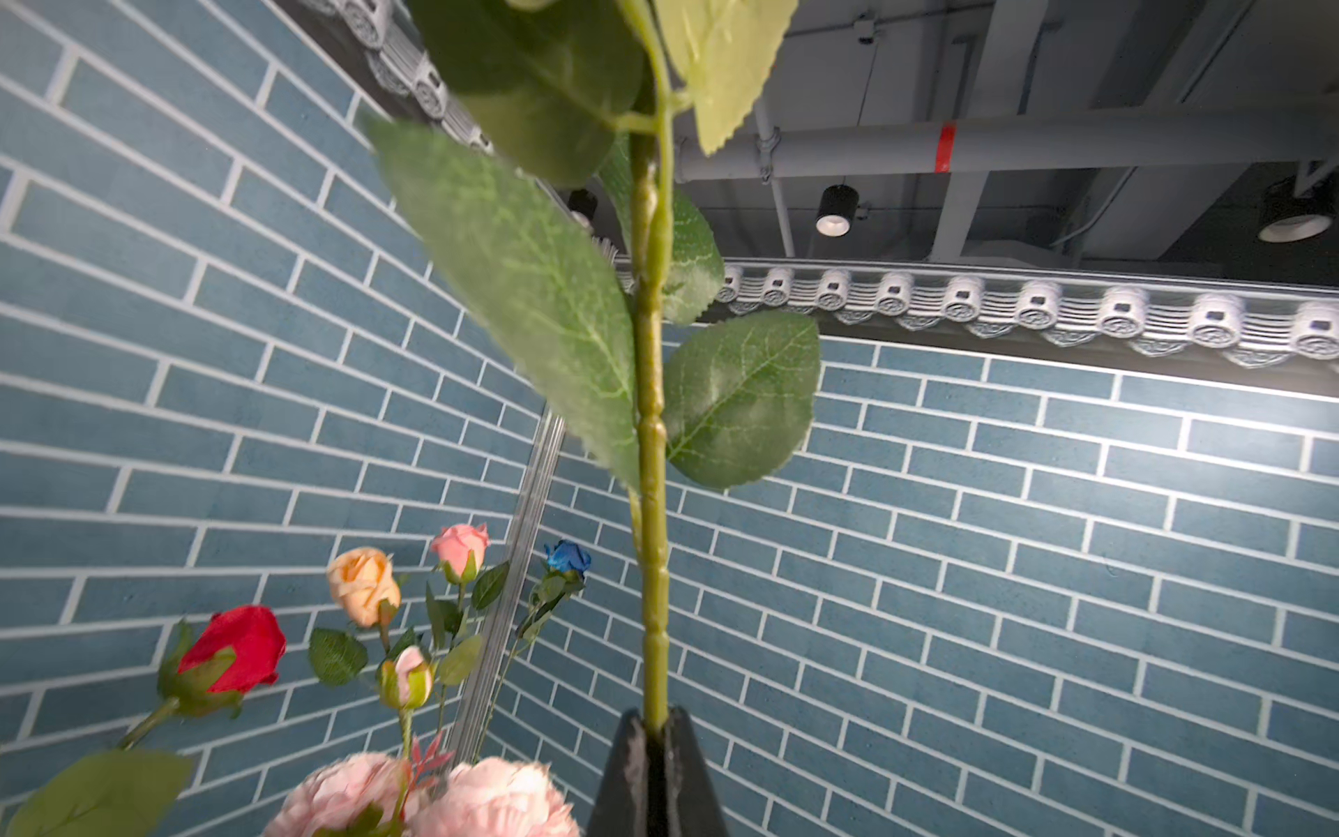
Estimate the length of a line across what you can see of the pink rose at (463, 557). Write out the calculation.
Actual size ≈ 5.9 cm
Edge pixels: (456, 525), (469, 581)
Size in pixels = √((469 - 456)² + (581 - 525)²) = 57 px
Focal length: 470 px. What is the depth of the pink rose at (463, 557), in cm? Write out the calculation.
Distance from the camera = focal length × actual size / size in pixels = 470 × 5.9 / 57 = 48.6 cm
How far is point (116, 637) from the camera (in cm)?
38.1
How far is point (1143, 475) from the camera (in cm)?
51.3
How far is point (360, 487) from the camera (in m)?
0.539
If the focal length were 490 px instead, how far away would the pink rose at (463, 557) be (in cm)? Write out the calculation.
Distance from the camera = focal length × actual size / size in pixels = 490 × 5.9 / 57 = 50.7 cm
